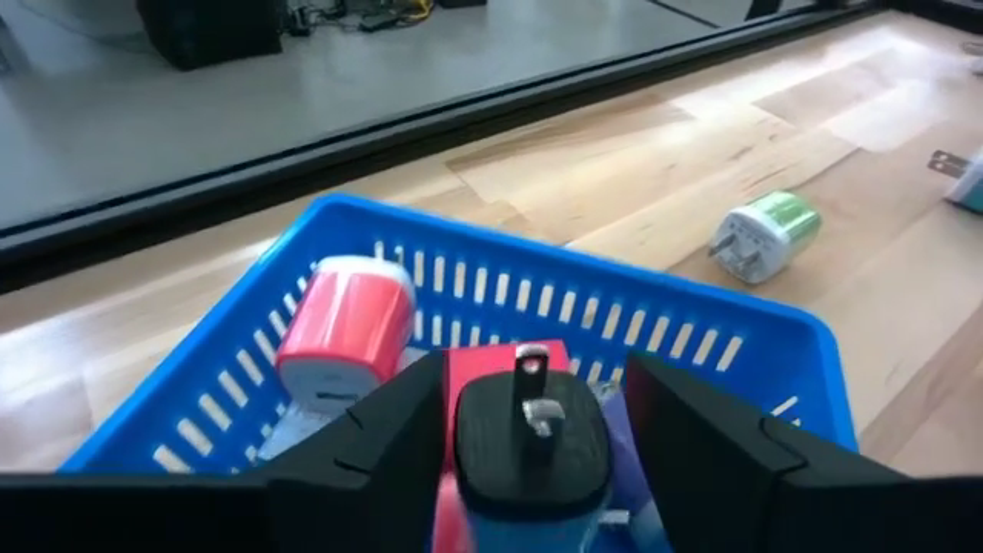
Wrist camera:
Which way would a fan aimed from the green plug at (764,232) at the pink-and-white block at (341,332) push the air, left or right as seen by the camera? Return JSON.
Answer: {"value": "left"}
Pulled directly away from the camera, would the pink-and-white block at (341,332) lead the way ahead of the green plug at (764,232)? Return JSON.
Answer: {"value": "no"}
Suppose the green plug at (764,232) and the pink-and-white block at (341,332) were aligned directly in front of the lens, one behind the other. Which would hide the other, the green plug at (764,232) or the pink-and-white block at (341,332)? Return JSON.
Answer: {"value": "the pink-and-white block"}
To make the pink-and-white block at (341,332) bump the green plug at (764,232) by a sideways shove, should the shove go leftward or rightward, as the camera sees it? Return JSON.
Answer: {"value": "rightward"}
